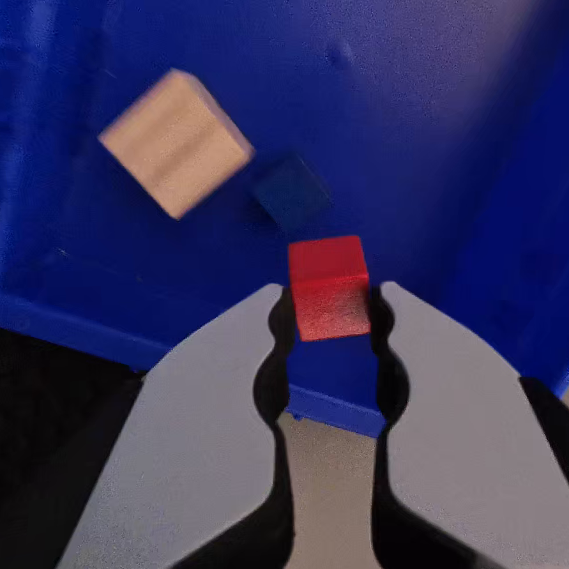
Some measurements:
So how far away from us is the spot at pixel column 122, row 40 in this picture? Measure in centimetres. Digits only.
23.0
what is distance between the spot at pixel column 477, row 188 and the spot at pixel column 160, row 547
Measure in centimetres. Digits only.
22.6
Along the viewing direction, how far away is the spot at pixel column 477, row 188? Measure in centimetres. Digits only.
24.6
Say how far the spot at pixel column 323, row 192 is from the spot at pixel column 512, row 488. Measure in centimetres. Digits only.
17.0
